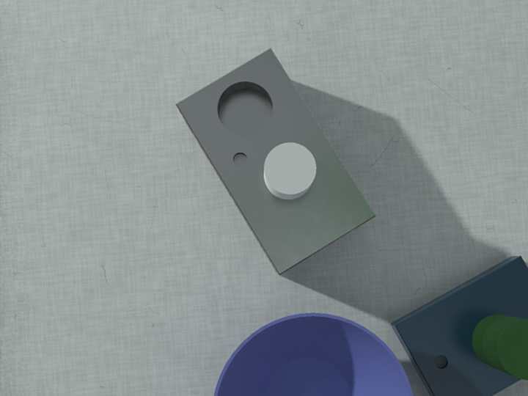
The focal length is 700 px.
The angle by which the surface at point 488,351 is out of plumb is 0°.
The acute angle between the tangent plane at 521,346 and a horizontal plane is 0°.
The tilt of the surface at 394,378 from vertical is 27°.
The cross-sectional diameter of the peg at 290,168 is 0.024 m.
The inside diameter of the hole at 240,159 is 0.007 m.
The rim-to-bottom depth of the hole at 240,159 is 0.005 m.
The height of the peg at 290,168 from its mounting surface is 0.024 m.
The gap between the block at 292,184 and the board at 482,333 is 0.055 m.
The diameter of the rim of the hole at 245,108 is 0.028 m.
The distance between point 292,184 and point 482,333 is 0.127 m.
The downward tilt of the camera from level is 84°.
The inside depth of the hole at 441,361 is 0.003 m.
